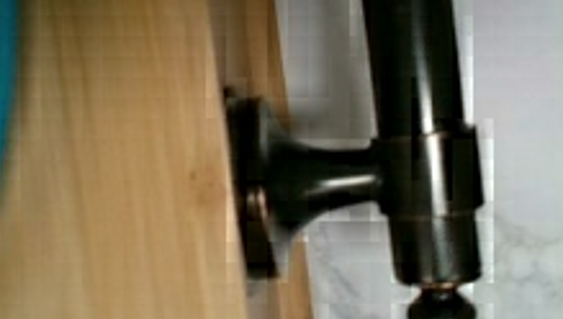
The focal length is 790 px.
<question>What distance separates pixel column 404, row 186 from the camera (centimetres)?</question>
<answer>The camera sees pixel column 404, row 186 at a depth of 18.5 centimetres.</answer>
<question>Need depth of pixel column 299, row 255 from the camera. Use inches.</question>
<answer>From the viewpoint of this photo, pixel column 299, row 255 is 10.8 inches away.</answer>
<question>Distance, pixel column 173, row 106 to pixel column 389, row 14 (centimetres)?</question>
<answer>The estimated distance from pixel column 389, row 14 to pixel column 173, row 106 is 6.1 centimetres.</answer>
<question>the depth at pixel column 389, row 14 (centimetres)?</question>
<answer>The camera sees pixel column 389, row 14 at a depth of 18.2 centimetres.</answer>
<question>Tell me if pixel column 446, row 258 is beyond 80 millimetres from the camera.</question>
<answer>Yes.</answer>
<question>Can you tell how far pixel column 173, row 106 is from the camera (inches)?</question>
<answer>Along the camera's viewing axis, pixel column 173, row 106 is 5.9 inches out.</answer>
